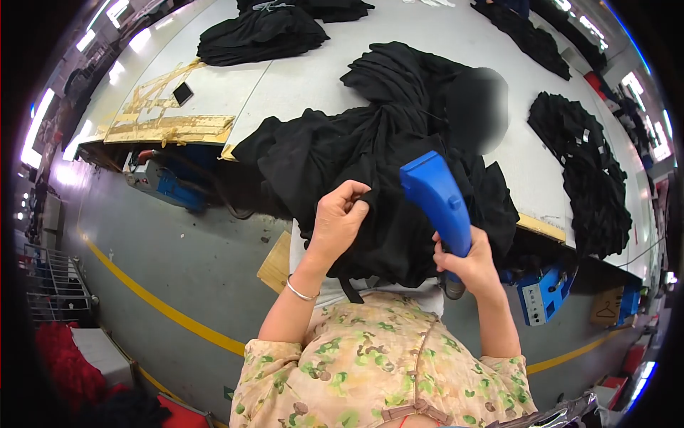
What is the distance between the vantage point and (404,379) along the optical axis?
0.20m

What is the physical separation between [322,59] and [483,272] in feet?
2.61

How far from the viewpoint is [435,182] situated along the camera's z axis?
23.5 cm

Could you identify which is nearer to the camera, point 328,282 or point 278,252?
point 328,282

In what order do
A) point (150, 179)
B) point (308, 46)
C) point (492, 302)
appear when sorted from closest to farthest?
point (492, 302) < point (308, 46) < point (150, 179)

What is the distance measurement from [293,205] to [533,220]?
698mm

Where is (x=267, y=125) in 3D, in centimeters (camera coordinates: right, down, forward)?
(-22.9, -26.4, 52.6)

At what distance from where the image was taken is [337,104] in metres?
0.57

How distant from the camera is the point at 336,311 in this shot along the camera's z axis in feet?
1.30

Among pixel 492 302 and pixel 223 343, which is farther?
pixel 223 343

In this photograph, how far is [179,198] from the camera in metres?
1.08

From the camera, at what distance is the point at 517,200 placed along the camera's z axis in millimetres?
527

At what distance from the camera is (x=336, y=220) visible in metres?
0.29

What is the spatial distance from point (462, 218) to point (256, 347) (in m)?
0.35

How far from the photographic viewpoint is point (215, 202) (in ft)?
4.16

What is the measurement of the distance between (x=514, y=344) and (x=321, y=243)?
0.38 meters

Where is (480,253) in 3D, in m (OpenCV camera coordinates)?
(0.171, 0.041, 0.250)

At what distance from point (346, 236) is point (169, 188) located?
1.22 m

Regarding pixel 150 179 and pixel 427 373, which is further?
pixel 150 179

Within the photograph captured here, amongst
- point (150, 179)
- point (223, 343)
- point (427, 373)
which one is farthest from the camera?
point (223, 343)

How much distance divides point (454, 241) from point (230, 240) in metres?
1.39

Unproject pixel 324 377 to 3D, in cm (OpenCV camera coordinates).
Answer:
(-2.9, 17.3, 19.8)

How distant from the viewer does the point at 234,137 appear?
0.55 m
